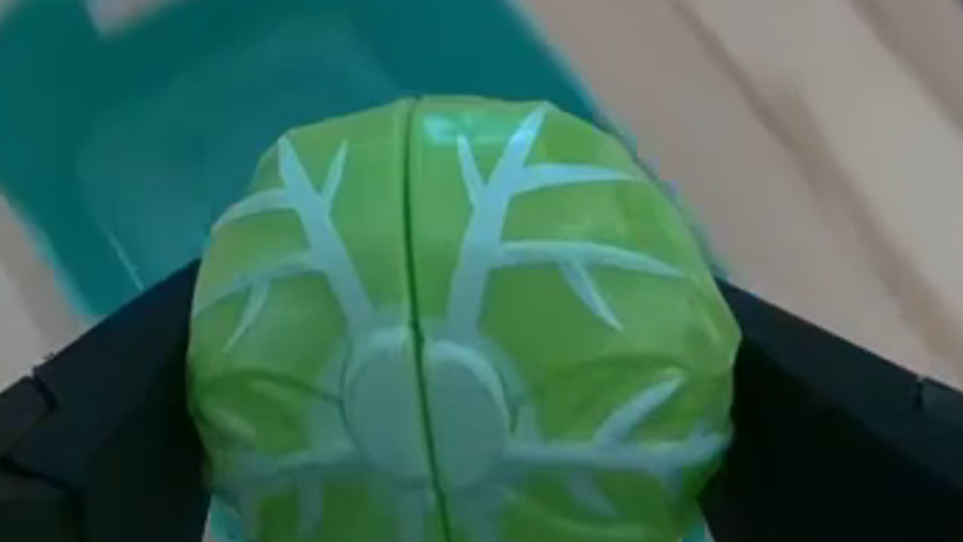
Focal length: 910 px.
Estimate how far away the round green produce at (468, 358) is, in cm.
8.1
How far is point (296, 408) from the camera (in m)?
0.077
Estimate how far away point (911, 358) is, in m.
0.229
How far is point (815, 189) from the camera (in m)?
0.241
